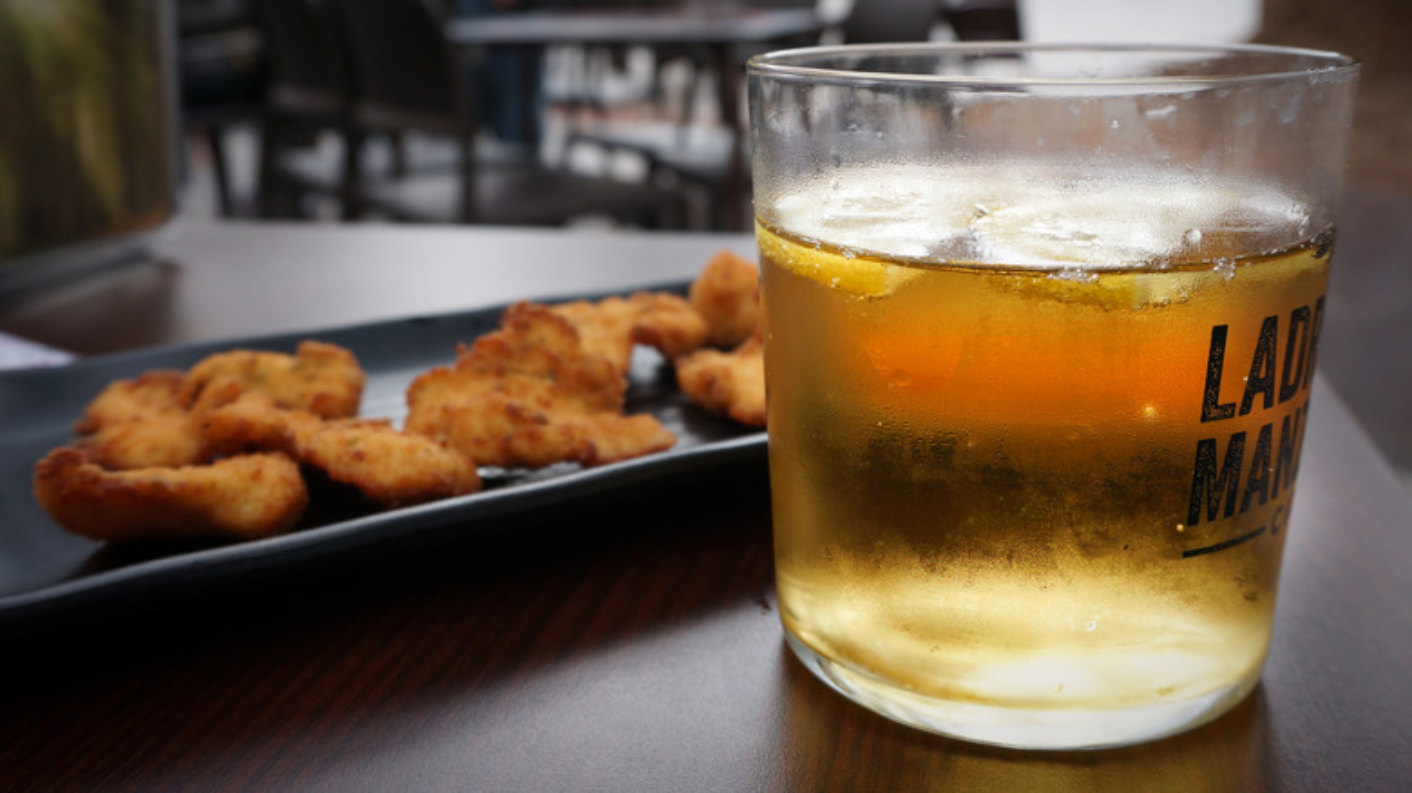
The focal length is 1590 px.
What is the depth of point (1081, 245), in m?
0.220
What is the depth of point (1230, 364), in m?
0.221
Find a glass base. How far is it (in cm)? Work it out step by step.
Pixel: (1020, 719)
Opposite edges: (795, 654), (1230, 708)
Size in pixels = √((1230 − 795)² + (708 − 654)²) = 438 px
Physical size ≈ 6.3 cm
Distance from the camera = focal length × physical size / size in pixels = 1590 × 6.3 / 438 = 22.9 cm
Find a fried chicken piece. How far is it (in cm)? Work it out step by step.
Pixel: (348, 449)
Opposite edges: (207, 417), (478, 486)
Size in pixels = √((478 − 207)² + (486 − 417)²) = 280 px
Physical size ≈ 5.3 cm
Distance from the camera = focal length × physical size / size in pixels = 1590 × 5.3 / 280 = 30.1 cm
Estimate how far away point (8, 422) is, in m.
0.351
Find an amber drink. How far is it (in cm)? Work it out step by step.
Pixel: (1036, 428)
Opposite edges: (992, 113), (1074, 743)
Size in pixels = √((1074 − 992)² + (743 − 113)²) = 635 px
Physical size ≈ 9.0 cm
Distance from the camera = focal length × physical size / size in pixels = 1590 × 9.0 / 635 = 22.5 cm
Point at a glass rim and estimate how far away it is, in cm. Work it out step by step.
Pixel: (1262, 53)
Opposite edges: (746, 64), (1360, 64)
Size in pixels = 1360 − 746 = 614 px
Physical size ≈ 9.4 cm
Distance from the camera = focal length × physical size / size in pixels = 1590 × 9.4 / 614 = 24.3 cm
